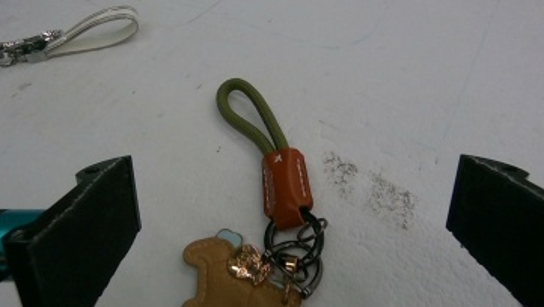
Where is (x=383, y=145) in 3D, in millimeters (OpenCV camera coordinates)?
(62, -5, 184)

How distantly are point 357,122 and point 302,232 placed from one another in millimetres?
78

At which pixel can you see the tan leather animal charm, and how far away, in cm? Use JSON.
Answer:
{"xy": [235, 294], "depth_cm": 13.5}

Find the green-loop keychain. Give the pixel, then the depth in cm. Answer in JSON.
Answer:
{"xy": [273, 200], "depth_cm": 15.3}

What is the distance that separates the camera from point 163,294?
13.9 centimetres

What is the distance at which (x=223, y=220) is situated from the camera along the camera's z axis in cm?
15.9

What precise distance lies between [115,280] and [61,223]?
3.82 inches

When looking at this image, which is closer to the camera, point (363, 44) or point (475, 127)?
point (475, 127)

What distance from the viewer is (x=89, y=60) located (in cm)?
23.8

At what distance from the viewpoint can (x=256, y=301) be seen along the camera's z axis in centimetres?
13.3

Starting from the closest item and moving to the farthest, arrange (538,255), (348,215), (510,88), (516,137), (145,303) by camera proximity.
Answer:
(538,255)
(145,303)
(348,215)
(516,137)
(510,88)

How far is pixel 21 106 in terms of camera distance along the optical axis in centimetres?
21.1

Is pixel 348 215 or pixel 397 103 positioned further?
pixel 397 103

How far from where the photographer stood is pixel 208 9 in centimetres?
27.2

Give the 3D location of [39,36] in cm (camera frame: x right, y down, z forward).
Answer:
(-17.3, -8.7, 23.5)

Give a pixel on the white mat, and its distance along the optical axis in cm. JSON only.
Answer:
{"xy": [391, 57], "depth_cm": 22.8}

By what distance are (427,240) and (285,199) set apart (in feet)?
0.220

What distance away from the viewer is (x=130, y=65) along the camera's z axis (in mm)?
232

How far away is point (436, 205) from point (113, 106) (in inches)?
7.73

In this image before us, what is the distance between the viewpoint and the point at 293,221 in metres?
0.149
